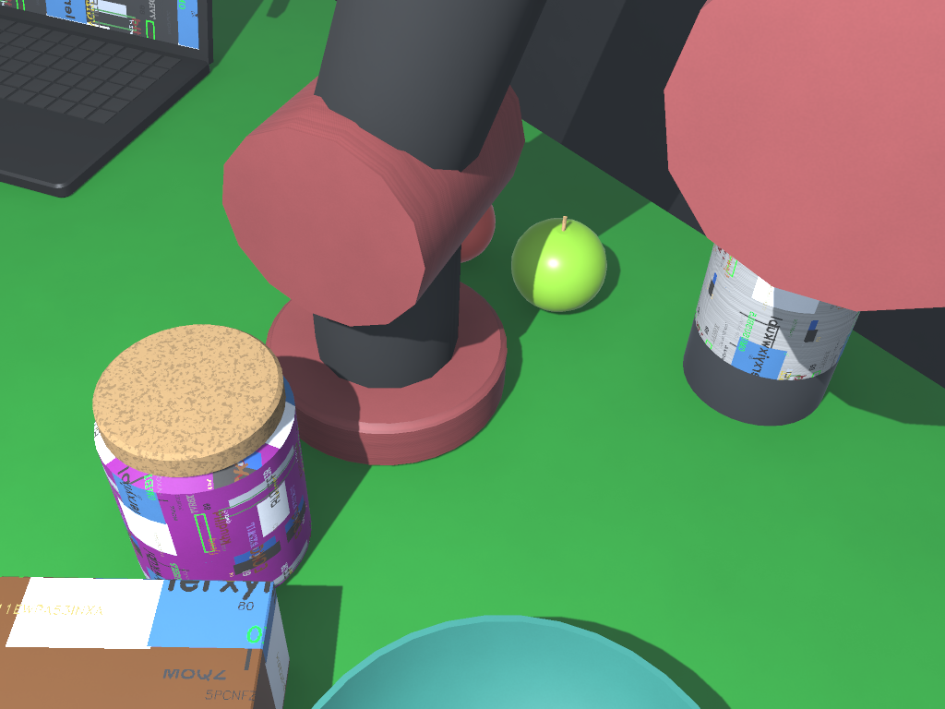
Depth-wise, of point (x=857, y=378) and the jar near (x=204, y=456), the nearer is the jar near (x=204, y=456).
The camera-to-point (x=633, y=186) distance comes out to 32.1 in.
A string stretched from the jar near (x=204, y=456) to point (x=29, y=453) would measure 7.9 in.
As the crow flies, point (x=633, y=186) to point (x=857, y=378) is 11.0 in.
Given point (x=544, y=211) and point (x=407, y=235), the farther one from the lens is point (x=544, y=211).
